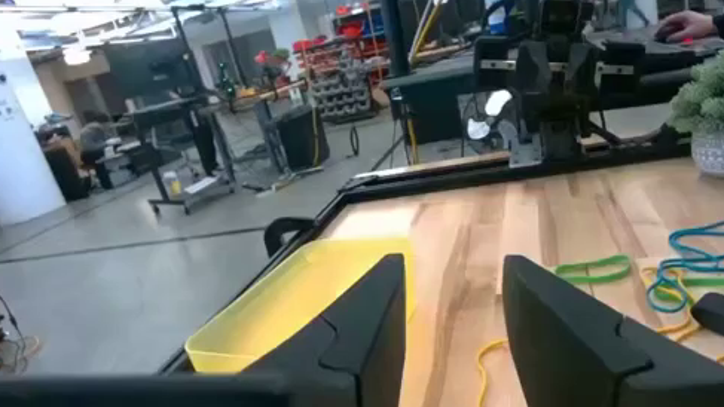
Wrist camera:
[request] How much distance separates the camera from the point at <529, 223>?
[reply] 42.8 cm, roughly.
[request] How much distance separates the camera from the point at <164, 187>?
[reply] 375.8 cm, roughly.
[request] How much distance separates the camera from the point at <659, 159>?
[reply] 47.7 cm, roughly.
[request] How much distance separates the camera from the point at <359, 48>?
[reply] 387.4 cm, roughly.
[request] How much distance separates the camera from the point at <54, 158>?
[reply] 424.4 cm, roughly.
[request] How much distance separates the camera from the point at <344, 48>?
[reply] 384.7 cm, roughly.
